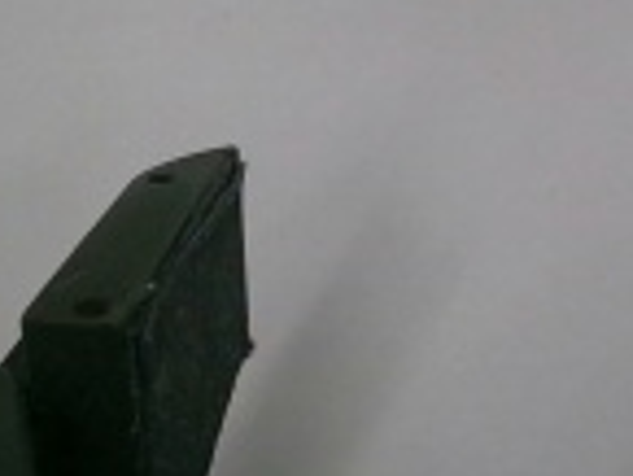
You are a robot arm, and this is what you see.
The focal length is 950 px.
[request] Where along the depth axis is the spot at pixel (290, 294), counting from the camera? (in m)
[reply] 0.153 m
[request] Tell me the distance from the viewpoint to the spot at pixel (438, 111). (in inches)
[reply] 6.7 in
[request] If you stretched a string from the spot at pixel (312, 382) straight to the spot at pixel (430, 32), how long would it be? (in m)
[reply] 0.070 m
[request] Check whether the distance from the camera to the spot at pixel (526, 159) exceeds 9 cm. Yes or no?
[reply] yes
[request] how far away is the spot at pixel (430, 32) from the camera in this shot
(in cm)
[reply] 17.6 cm
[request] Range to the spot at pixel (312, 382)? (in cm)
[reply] 14.9 cm
